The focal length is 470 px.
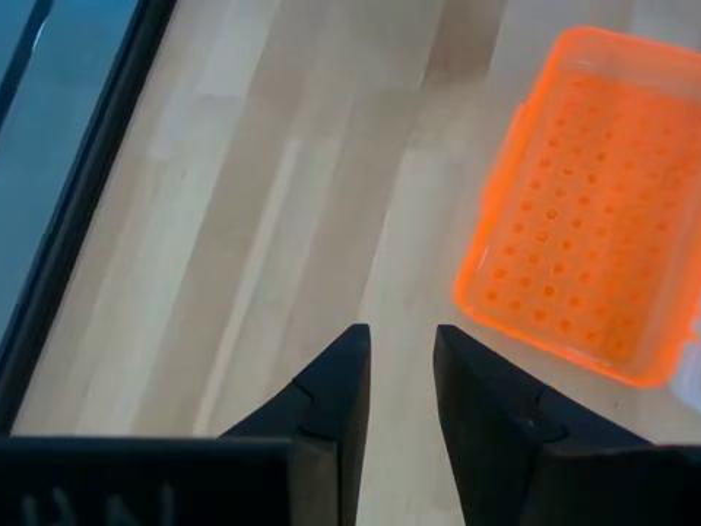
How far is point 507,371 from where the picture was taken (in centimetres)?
7.9

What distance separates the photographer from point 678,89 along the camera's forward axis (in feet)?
1.050

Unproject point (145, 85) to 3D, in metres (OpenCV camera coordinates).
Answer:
(-0.180, -0.156, 0.418)

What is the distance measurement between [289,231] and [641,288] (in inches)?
9.66

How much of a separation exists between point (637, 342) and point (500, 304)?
0.287 feet

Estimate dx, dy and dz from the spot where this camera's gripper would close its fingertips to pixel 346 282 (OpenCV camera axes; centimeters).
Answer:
(-1.5, -0.6, 23.3)

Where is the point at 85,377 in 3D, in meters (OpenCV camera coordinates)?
(-0.204, 0.088, 0.364)

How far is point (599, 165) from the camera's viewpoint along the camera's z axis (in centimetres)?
32.0

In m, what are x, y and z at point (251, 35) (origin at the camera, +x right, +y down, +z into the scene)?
(-0.085, -0.195, 0.408)

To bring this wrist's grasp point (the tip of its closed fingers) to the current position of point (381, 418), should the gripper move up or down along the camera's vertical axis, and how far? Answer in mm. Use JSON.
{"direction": "down", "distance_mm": 84}

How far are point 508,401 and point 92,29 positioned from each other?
6.543ft

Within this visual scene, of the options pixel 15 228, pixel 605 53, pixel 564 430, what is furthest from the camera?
pixel 15 228

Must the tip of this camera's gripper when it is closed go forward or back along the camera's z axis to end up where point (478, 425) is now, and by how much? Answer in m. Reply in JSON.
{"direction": "back", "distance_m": 0.034}

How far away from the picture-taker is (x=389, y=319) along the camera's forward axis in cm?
33.1

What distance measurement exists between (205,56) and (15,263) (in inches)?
56.57

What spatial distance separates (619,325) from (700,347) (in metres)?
0.048

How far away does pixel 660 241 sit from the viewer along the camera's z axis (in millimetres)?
304

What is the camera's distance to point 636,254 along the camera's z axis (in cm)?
30.5

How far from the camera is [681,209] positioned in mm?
306

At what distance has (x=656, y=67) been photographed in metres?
0.317

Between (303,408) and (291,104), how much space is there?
35.4 centimetres

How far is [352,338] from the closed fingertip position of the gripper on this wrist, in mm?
20

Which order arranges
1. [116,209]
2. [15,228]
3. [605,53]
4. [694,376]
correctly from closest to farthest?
[694,376] < [605,53] < [116,209] < [15,228]

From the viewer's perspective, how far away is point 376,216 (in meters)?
0.350

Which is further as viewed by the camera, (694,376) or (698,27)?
(698,27)

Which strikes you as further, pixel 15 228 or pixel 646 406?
pixel 15 228

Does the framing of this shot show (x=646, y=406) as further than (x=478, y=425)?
Yes
